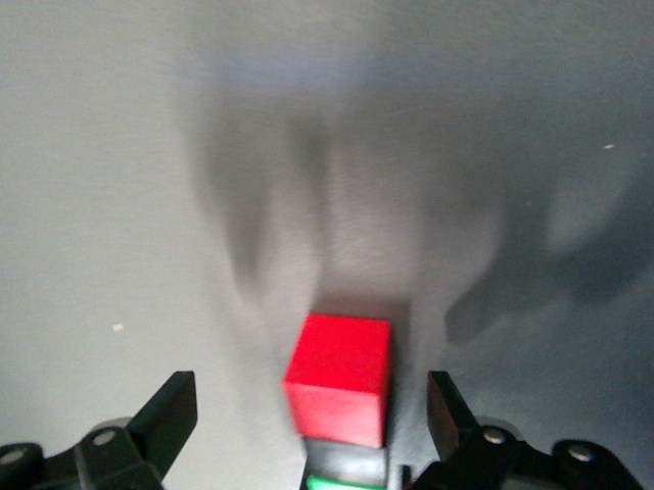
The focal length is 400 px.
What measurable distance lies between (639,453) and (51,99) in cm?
27.1

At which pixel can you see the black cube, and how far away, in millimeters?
(348, 460), 156 millimeters

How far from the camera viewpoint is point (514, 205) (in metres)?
0.121

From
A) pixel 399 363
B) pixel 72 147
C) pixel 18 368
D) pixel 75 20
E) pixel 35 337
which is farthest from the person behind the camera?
pixel 18 368

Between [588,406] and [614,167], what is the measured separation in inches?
4.21

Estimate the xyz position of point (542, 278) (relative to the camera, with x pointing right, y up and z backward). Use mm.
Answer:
(72, -11, -133)

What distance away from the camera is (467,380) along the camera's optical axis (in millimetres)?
167

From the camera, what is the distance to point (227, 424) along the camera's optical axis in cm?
22.0

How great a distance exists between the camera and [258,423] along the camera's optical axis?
214 mm

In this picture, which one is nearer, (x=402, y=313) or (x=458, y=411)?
(x=458, y=411)

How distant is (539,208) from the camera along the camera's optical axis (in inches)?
4.74

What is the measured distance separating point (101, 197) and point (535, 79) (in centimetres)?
15.0

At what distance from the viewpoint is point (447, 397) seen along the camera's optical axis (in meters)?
0.125

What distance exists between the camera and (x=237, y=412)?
8.37 inches

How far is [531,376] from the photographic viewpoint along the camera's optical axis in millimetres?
159

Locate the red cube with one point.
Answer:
(339, 379)

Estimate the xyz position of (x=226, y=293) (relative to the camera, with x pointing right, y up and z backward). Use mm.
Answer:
(-43, -20, -165)

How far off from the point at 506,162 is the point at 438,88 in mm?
30

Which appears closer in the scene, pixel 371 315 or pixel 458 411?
pixel 458 411
